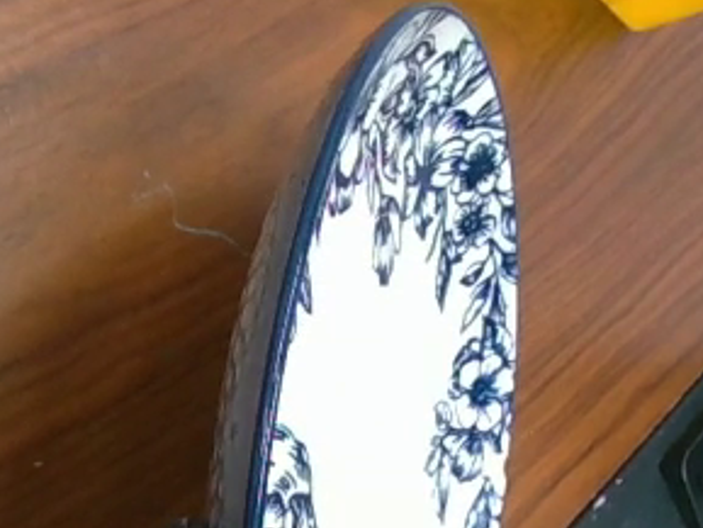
Query: How far does the spot at 621,288 lie from the point of view of this shot?
Result: 410 mm
Query: I want to know how far the spot at 91,159 is from the camera.
Result: 245 mm
Query: Tell me the distance between the camera and the spot at 592,23.
Result: 425 mm
Query: What distance is the spot at 122,130 from the camera at?
Result: 253 mm
